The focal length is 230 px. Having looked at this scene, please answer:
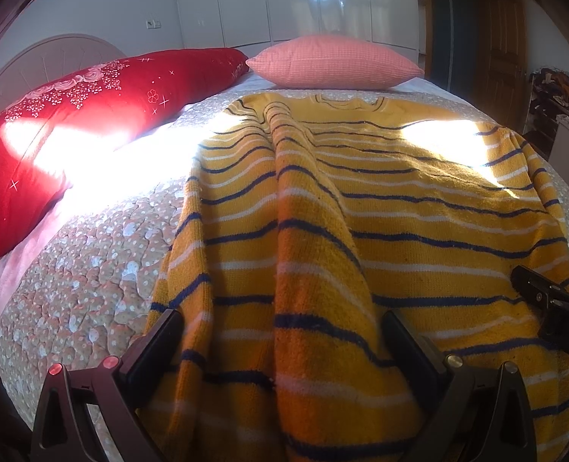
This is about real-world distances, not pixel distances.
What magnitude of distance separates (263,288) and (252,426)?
6.3cm

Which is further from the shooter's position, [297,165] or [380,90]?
[380,90]

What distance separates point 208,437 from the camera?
0.205ft

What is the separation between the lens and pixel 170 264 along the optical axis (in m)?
0.120

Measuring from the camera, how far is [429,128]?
24.9 centimetres

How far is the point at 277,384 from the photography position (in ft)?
0.224

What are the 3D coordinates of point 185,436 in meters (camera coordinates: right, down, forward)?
(-0.038, 0.077, 0.057)

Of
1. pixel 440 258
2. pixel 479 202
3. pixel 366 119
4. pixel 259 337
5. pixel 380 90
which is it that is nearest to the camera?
pixel 259 337

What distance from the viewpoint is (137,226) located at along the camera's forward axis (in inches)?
6.54

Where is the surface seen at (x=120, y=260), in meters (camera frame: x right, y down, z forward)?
(-0.119, 0.020, 0.141)

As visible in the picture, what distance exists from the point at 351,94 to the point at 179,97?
405mm

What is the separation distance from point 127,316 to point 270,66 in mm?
584

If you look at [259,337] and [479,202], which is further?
[479,202]

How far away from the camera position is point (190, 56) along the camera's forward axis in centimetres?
51.8

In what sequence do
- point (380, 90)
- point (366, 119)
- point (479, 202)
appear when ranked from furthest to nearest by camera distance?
1. point (380, 90)
2. point (366, 119)
3. point (479, 202)

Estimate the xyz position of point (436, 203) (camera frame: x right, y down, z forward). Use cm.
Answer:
(11.3, -2.2, 14.9)

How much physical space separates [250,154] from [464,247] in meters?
0.175

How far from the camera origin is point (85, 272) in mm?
133

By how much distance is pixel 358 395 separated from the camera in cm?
6.3

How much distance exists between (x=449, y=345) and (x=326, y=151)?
19.1cm

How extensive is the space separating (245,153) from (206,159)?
0.131 feet

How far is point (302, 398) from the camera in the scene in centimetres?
6.0

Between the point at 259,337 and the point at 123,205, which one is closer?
the point at 259,337
